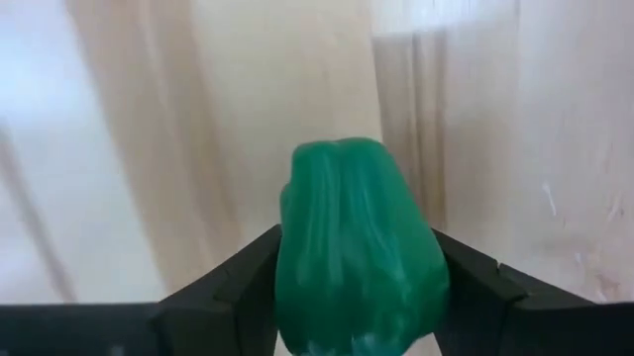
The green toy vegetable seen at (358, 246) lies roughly 3.7cm from the fingertips.
